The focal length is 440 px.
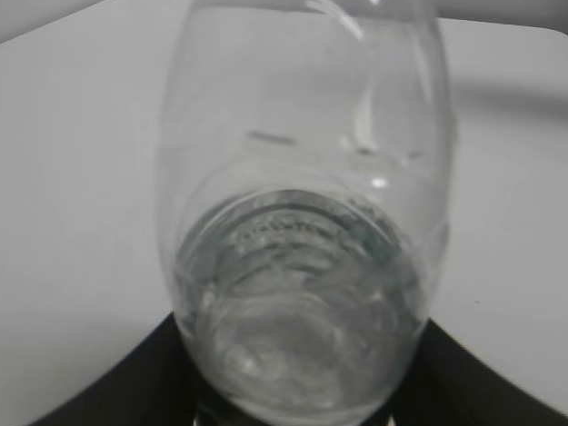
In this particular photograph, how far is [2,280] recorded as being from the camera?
194 millimetres

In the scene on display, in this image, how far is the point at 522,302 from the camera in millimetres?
209

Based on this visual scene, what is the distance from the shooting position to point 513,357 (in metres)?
0.185

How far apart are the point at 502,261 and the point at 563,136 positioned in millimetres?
180

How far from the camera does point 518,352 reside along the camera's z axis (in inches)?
7.38

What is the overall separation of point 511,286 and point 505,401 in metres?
0.161

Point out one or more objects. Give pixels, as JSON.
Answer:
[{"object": "cestbon bottle", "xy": [303, 268]}]

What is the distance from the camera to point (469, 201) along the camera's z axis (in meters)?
0.263

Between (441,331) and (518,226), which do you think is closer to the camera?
(441,331)

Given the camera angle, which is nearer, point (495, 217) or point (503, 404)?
point (503, 404)

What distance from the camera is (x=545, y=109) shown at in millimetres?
381

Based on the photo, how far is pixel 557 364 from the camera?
7.35 inches

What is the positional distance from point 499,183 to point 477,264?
0.085 m

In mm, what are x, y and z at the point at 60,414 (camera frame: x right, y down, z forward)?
(-35, 31, 71)

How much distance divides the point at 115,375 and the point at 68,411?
0.43 inches

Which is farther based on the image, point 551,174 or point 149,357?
point 551,174

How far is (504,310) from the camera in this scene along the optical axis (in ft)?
0.669

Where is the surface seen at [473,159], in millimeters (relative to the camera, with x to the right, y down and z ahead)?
(128, -36, 300)
